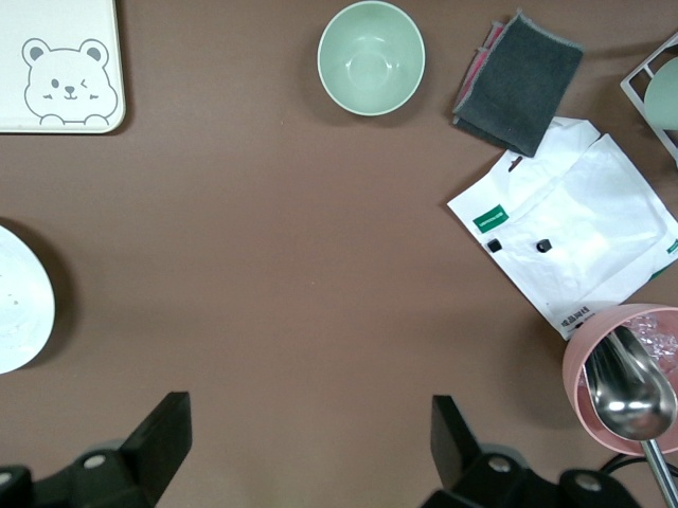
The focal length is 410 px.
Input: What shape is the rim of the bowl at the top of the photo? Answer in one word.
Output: Round
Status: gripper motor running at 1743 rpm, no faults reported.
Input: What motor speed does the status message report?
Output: 1743 rpm
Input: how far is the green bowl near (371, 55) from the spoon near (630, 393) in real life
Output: about 53.2 cm
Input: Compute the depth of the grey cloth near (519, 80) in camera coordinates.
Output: about 49.1 cm
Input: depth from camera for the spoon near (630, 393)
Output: about 51.5 cm
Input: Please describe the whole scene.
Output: A brown tabletop is seen from above, with a pale green bowl, a folded dark grey cloth, white plastic packaging and a pink container holding a metal spoon. Part of a white plate and a white board with a cartoon on it show on the left, and part of a white rack is at the top right. Two black gripper fingers reach in from the bottom edge.
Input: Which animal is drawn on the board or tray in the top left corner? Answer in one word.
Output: Bear
